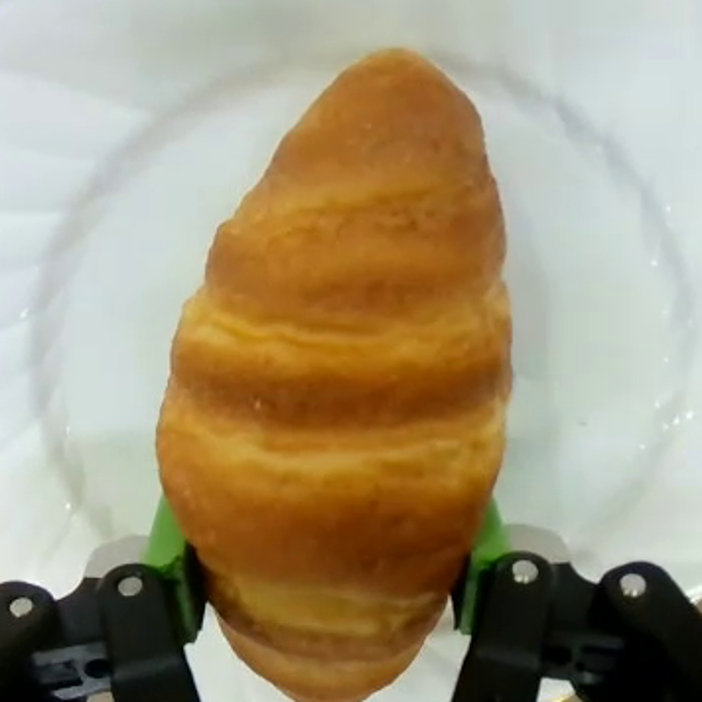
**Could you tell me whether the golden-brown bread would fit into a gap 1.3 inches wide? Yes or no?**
no

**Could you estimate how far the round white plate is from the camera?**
The depth is 4.9 inches.

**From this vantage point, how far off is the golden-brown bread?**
Close to 4.0 inches.

